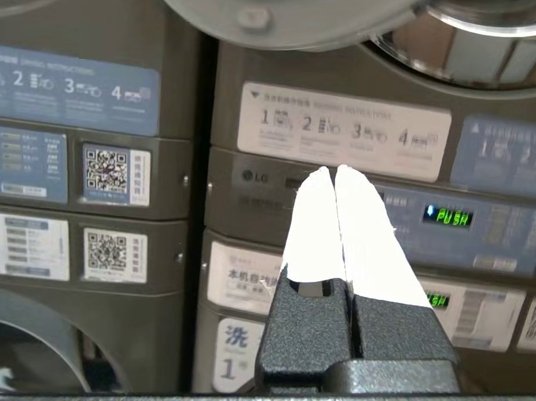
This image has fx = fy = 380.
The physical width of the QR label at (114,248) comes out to 9.6 cm.
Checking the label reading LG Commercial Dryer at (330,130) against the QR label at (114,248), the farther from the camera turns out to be the QR label.
